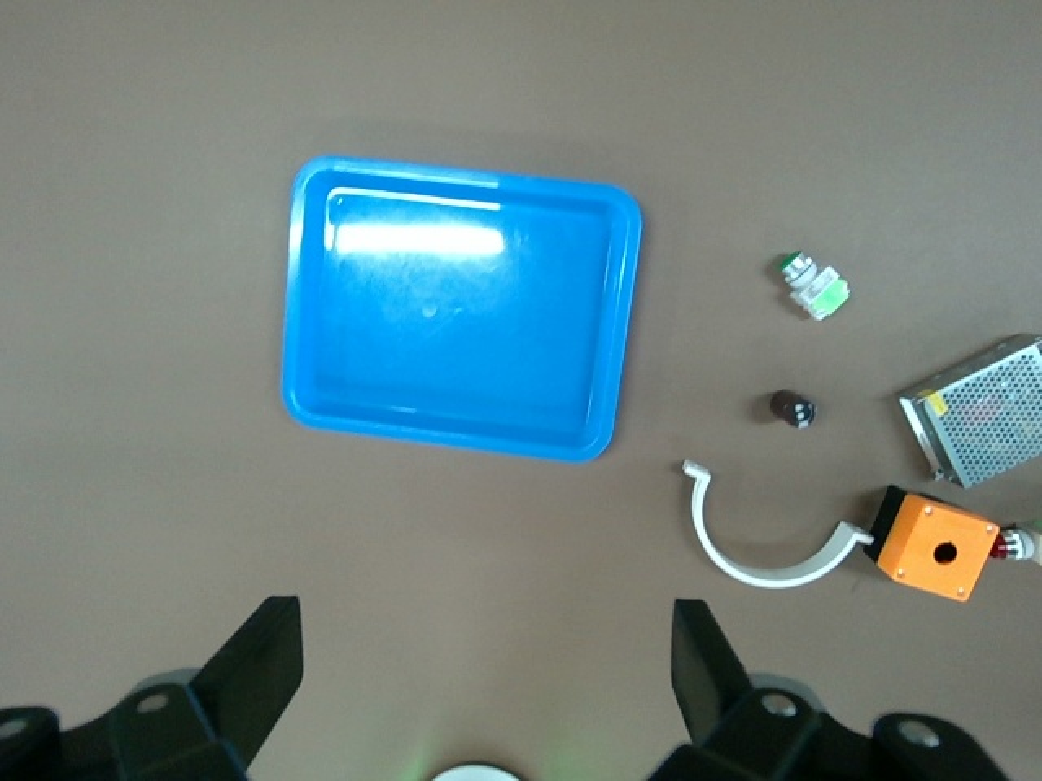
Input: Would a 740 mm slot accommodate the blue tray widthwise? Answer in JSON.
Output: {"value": true}
